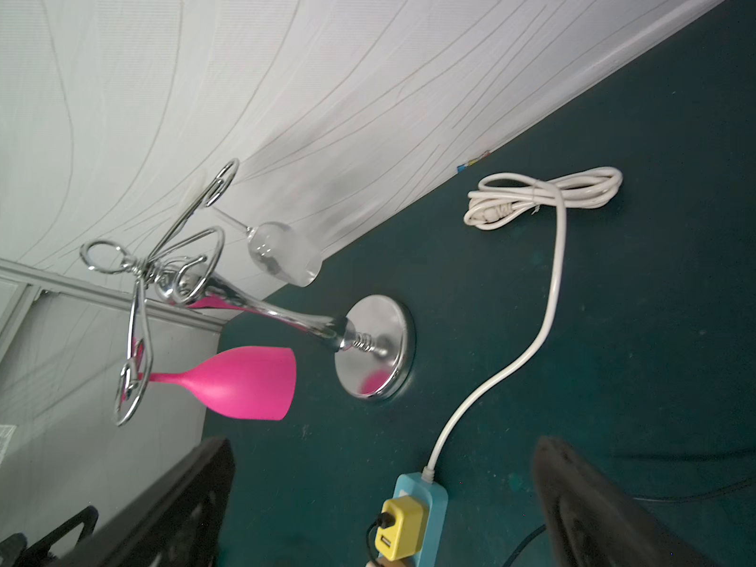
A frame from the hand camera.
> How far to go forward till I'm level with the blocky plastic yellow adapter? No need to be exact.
4 inches.
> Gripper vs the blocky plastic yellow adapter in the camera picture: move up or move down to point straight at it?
Down.
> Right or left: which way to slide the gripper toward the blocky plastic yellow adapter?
Right.
